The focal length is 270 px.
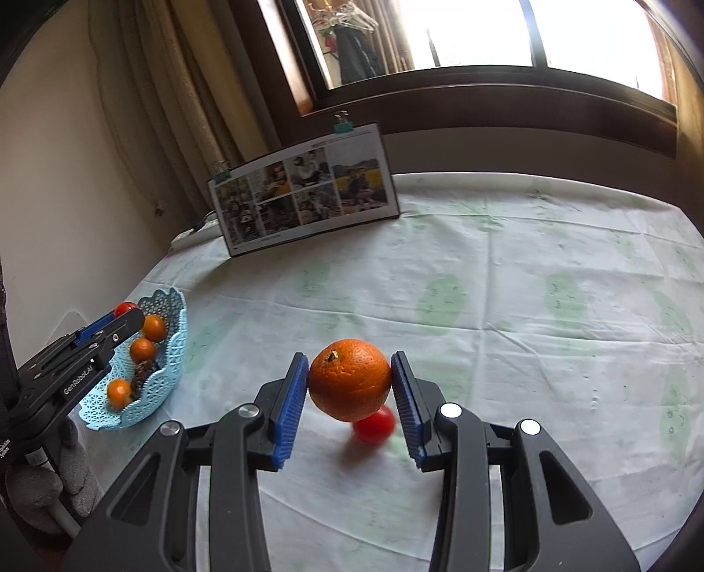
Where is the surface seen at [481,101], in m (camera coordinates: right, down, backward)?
(0.323, -0.465, -0.486)

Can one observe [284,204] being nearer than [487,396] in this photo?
No

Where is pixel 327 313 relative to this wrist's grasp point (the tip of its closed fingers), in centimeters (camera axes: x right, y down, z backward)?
(-2.3, -1.3, -13.9)

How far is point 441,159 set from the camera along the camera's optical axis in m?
0.62

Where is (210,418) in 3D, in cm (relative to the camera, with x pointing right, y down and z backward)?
(-12.8, 11.7, -20.6)

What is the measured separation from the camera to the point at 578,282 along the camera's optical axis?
19.6 centimetres

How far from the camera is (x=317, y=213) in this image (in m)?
0.39

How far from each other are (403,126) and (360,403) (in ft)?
2.38

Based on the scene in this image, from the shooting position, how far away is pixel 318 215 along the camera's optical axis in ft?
1.29

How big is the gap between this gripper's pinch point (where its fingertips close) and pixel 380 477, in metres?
0.09

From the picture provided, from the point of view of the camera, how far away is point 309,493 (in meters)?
0.14

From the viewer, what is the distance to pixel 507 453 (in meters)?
0.06

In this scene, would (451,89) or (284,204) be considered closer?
(284,204)

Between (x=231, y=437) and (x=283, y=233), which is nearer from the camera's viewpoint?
(x=231, y=437)

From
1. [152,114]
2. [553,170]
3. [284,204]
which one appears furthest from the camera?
[152,114]

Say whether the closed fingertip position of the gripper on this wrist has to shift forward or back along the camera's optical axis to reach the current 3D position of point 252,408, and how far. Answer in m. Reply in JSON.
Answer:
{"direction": "back", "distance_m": 0.055}

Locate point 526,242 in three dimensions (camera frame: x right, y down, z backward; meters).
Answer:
(0.201, -0.055, -0.259)

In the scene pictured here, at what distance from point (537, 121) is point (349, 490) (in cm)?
77.7

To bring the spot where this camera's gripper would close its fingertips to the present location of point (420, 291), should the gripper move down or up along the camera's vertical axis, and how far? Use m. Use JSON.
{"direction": "up", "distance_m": 0.036}

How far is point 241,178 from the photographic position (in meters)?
0.38

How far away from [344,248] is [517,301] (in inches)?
8.76

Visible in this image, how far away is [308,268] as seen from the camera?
34.1 cm

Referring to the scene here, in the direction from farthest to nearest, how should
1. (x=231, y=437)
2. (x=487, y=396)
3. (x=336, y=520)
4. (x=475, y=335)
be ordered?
1. (x=475, y=335)
2. (x=487, y=396)
3. (x=336, y=520)
4. (x=231, y=437)

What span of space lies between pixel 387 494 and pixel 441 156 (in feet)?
2.35

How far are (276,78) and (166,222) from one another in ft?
2.09

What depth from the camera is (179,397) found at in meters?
0.23

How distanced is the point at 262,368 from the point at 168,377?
9.8cm
